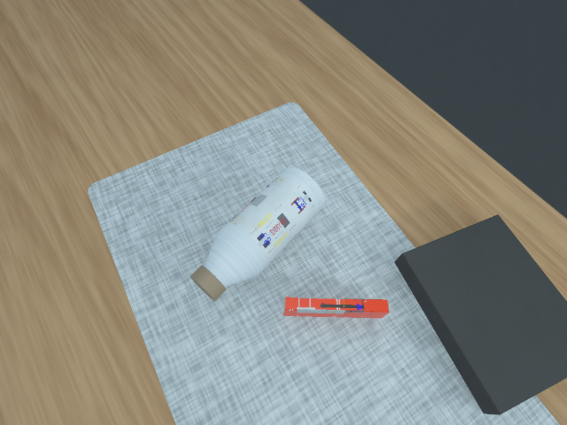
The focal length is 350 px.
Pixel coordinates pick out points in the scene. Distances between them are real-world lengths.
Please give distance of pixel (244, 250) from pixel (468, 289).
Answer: 20 centimetres.
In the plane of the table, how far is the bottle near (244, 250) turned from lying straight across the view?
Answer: 49 degrees.
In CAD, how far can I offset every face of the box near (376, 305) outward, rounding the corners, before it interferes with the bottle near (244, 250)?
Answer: 3 centimetres.
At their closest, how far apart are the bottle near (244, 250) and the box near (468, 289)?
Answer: 8 centimetres.
